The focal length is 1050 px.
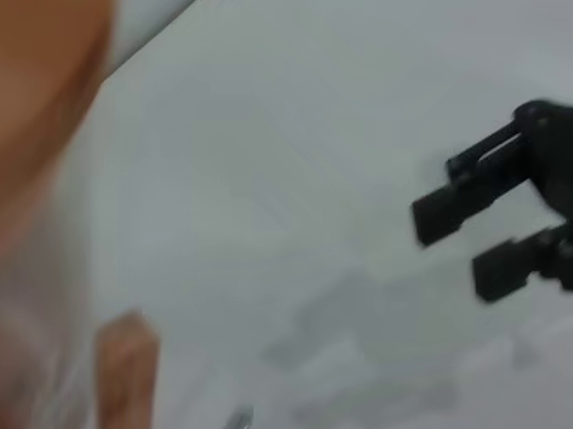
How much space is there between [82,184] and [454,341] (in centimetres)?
20.6

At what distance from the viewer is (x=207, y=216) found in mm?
548

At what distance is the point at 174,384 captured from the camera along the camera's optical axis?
474mm

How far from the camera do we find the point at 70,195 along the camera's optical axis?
1.785ft

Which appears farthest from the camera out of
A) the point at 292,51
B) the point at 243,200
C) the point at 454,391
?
the point at 292,51

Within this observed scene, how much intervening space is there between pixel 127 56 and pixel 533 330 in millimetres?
289

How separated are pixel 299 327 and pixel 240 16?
0.248 meters

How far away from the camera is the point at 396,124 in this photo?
2.028 feet

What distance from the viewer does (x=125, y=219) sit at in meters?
0.540

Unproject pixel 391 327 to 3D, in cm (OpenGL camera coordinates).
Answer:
(5.1, -5.5, -51.4)

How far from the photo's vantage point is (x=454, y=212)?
0.430m

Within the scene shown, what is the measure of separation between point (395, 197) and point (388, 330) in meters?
0.093

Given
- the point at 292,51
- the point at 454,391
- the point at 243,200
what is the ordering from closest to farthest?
the point at 454,391 < the point at 243,200 < the point at 292,51

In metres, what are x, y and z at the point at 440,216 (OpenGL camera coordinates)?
(0.062, -0.001, -0.432)

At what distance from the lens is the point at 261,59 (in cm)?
64.5

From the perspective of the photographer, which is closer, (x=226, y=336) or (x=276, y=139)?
(x=226, y=336)

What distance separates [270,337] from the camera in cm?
49.9

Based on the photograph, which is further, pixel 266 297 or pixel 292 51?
pixel 292 51

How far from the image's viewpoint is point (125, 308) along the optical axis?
0.500 metres

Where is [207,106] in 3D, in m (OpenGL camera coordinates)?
(-0.046, 0.062, -0.608)

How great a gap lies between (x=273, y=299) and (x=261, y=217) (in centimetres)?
5.5

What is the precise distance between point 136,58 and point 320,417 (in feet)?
0.869
